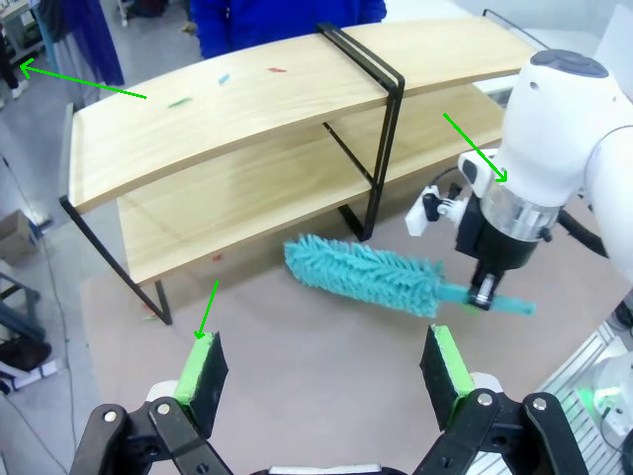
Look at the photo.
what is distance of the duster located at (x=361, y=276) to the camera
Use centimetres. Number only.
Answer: 53.4
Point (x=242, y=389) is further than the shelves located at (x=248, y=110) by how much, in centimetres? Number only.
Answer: 15.6
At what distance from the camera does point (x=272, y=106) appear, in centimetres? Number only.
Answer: 40.6
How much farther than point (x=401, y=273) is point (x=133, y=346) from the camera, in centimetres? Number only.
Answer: 8.3
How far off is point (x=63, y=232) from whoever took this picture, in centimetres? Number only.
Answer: 168.7
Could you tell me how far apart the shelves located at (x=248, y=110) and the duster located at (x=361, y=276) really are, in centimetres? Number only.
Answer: 28.7
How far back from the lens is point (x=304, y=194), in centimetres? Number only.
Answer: 56.7
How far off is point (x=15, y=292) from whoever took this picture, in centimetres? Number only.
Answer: 138.2
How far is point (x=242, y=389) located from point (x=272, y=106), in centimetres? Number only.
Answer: 44.1
